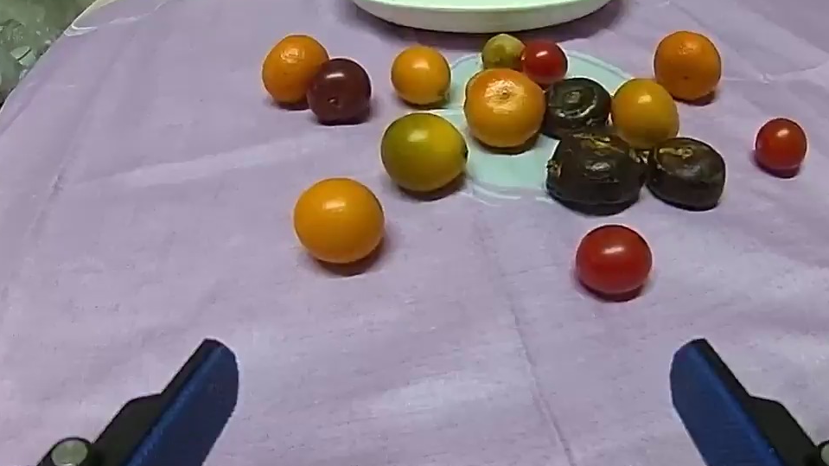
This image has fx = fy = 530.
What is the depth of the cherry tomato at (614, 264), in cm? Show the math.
Real size ≈ 2.9 cm
Endpoints: (614, 225), (614, 296)
Size in pixels = 296 - 225 = 71 px
Distance from the camera = focal length × real size / size in pixels = 530 × 2.9 / 71 = 21.6 cm
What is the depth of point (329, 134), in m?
0.305
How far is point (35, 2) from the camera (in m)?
1.065
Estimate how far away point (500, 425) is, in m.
0.167
